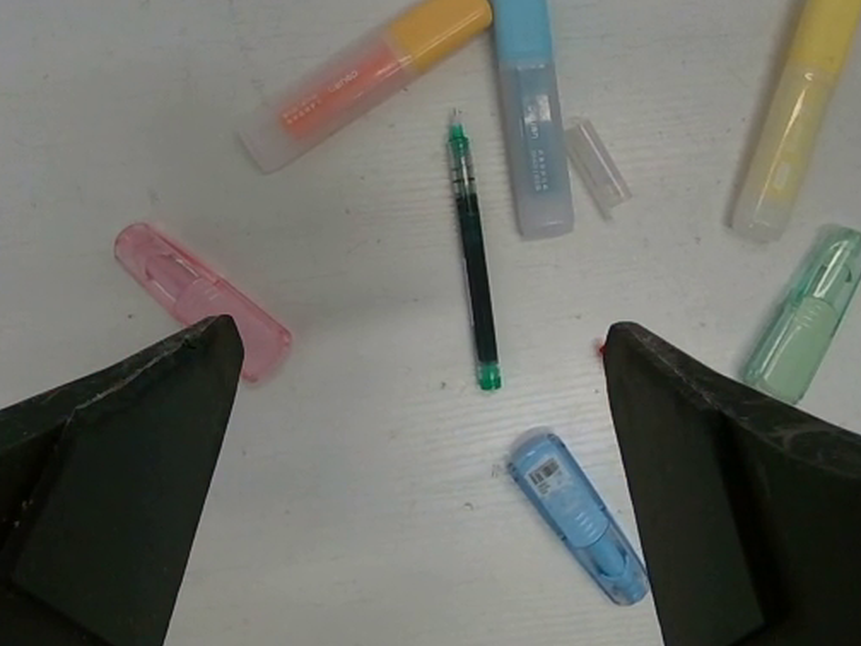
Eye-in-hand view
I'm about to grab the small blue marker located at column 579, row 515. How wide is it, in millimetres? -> 24 millimetres
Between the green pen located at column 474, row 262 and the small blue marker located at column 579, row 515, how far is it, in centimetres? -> 12 centimetres
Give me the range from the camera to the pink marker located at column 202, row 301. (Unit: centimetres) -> 28 centimetres
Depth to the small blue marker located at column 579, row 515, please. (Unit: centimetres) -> 29 centimetres
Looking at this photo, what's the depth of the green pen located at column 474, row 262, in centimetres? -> 29 centimetres
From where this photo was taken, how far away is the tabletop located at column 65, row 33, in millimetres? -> 285 millimetres
